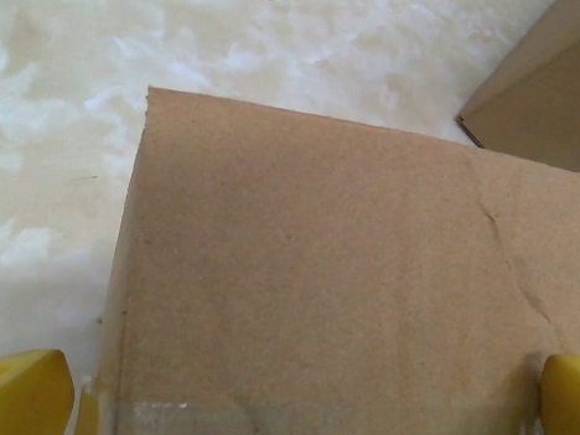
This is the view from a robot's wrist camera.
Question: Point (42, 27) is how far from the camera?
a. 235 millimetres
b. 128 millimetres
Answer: a.

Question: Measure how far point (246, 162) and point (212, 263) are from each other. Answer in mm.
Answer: 19 millimetres.

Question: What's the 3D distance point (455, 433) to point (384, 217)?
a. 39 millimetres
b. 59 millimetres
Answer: a.

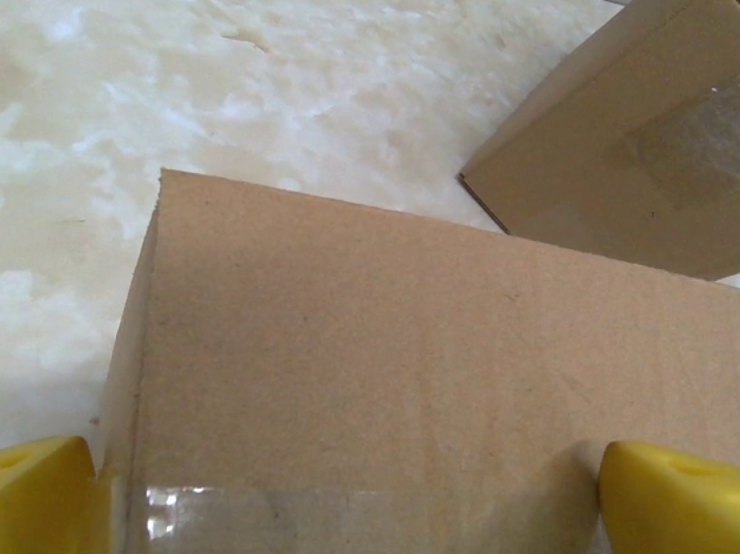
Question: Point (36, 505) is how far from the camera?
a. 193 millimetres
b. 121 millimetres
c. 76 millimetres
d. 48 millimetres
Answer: c.

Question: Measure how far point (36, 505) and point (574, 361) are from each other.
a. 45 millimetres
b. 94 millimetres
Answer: b.

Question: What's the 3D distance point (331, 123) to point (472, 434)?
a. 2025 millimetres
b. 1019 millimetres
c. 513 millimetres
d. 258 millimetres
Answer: d.

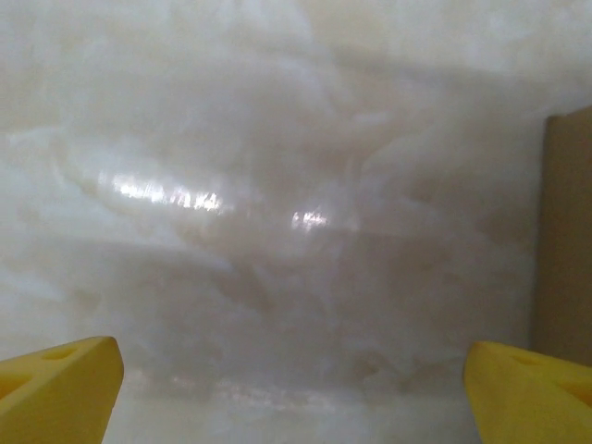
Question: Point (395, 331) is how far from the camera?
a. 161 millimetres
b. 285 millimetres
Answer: a.

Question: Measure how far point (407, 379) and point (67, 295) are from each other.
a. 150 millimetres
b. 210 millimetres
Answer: a.

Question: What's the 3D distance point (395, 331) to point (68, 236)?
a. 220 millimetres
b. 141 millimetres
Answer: b.

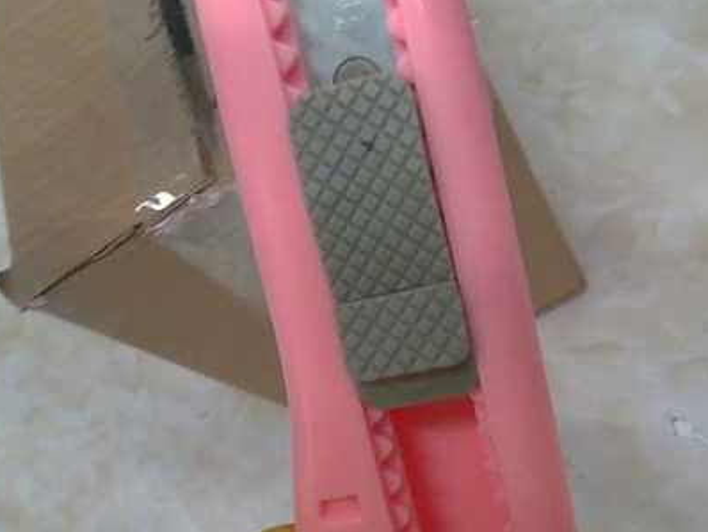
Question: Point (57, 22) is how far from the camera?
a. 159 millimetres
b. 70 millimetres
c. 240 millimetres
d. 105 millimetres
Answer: c.

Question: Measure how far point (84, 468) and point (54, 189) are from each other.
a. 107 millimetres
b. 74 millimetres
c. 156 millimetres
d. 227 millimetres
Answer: d.

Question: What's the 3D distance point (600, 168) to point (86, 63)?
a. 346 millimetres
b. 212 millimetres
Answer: b.

